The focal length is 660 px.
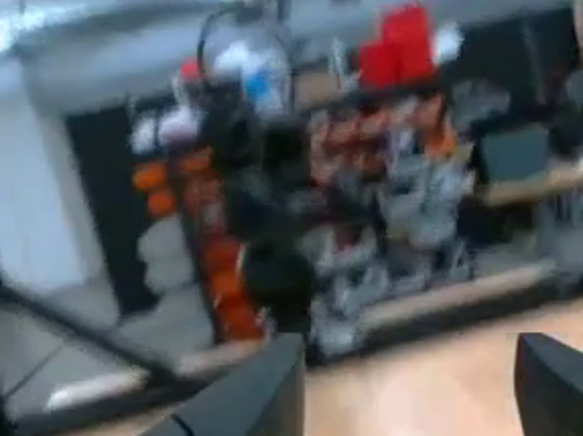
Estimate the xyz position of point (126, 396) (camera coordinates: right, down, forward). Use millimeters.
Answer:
(-191, 210, 776)

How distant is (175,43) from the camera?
15.518 ft

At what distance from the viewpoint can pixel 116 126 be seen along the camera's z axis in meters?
4.592

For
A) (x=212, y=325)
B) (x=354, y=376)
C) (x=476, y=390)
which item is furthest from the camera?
(x=212, y=325)

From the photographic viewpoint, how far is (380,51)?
2.403 m

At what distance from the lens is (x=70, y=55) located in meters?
4.779

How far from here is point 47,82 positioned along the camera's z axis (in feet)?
15.783

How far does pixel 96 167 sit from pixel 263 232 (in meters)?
4.249

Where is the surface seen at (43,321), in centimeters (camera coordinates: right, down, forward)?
(-27.5, 11.7, 75.3)

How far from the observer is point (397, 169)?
2.376m

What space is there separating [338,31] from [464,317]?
4600 mm

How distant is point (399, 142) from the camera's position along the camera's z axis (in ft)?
7.781

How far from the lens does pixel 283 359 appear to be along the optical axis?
92mm

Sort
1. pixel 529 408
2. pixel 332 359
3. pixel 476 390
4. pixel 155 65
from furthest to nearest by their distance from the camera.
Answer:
pixel 155 65 → pixel 332 359 → pixel 476 390 → pixel 529 408

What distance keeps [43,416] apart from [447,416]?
1.603ft

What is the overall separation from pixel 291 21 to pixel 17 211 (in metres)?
2.472

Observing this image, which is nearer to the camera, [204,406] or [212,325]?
[204,406]

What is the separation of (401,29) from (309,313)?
1.814m

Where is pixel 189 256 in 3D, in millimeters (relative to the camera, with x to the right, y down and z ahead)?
(-433, 171, 2889)

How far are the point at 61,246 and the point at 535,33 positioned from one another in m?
3.917

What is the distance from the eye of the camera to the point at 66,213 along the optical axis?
15.986 feet

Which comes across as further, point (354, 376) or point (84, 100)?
point (84, 100)

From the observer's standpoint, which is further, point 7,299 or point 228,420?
point 7,299
